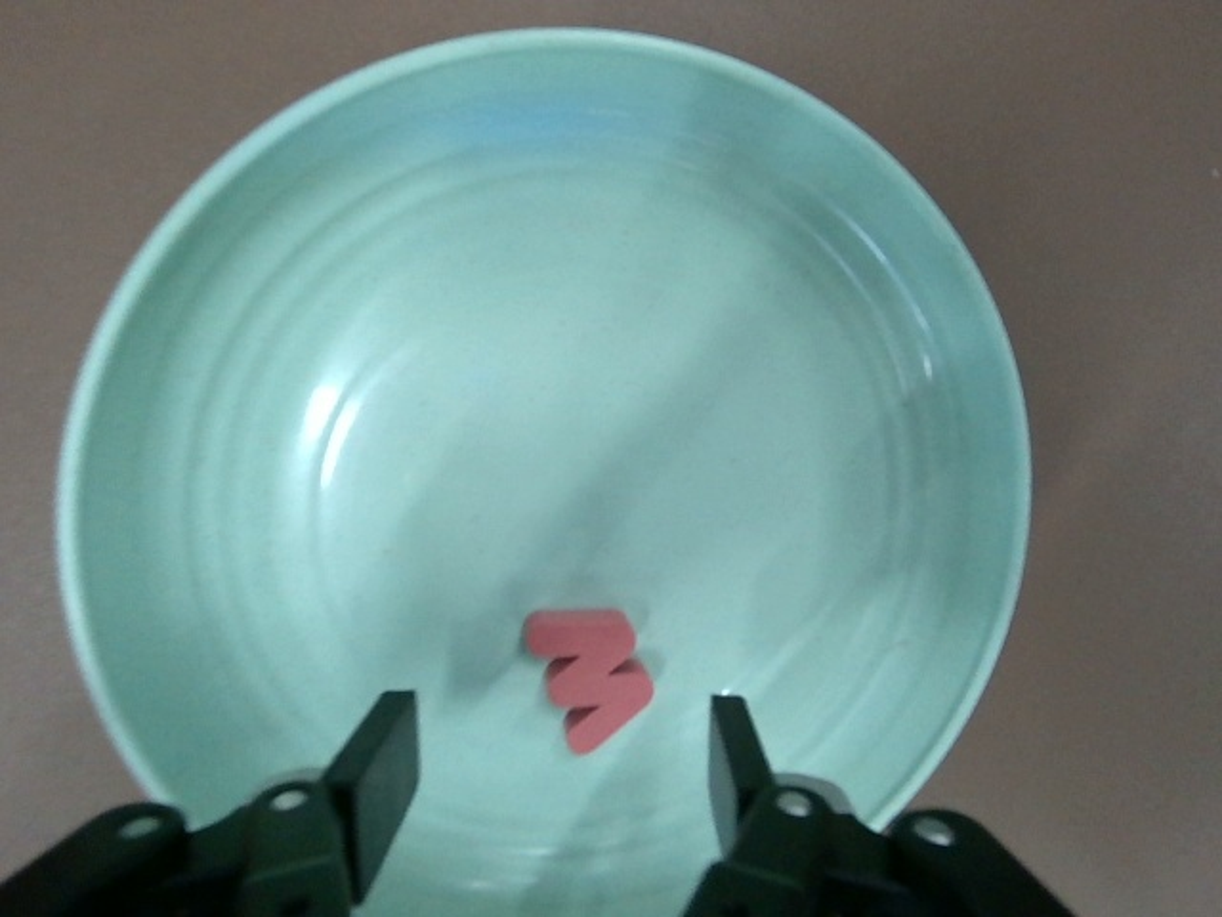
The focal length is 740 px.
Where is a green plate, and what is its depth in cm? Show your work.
Pixel: (230, 383)
Endpoints: (60, 473), (1030, 473)
Apparent span = 1030 − 60 = 970 px
Physical span ≈ 19.3 cm
Depth = focal length × physical span ÷ apparent span = 740 × 19.3 ÷ 970 = 14.7 cm
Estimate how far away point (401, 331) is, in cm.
15.6
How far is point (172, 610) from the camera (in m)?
0.15
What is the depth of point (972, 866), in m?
0.10
